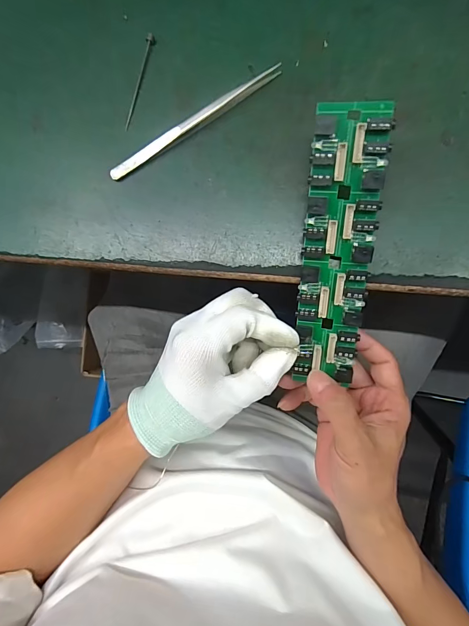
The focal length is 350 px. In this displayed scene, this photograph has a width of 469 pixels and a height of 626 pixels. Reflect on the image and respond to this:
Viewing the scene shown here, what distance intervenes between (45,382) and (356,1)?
1.132 meters

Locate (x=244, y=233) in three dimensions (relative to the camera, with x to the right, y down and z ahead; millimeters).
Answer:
(7, -56, 241)

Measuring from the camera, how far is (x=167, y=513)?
0.959 ft

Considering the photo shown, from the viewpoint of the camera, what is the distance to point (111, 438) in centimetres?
25.6

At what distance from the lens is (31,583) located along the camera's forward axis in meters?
0.276

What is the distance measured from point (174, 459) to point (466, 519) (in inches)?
17.20

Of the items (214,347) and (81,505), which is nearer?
(214,347)

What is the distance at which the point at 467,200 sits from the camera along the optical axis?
22.3 cm

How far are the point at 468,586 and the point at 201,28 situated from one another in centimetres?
68.7

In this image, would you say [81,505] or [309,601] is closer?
[309,601]

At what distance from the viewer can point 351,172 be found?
0.684 feet

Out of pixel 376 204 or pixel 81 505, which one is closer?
pixel 376 204

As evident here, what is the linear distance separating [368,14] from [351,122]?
3.72 inches

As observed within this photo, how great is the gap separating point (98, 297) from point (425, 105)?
739mm

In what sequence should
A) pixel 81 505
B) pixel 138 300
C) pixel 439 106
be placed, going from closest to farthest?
pixel 439 106 → pixel 81 505 → pixel 138 300

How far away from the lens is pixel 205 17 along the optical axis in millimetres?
249

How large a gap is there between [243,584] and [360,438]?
0.141 metres

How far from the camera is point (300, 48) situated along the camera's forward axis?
9.34 inches

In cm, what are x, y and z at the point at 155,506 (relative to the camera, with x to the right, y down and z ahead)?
(-6.7, 16.3, 29.2)

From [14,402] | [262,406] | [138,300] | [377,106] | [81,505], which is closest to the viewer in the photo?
[377,106]

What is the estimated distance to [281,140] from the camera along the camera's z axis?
237 millimetres

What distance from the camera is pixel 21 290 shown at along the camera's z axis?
815 mm

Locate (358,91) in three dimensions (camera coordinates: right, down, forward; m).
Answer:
(0.083, -0.148, 0.231)
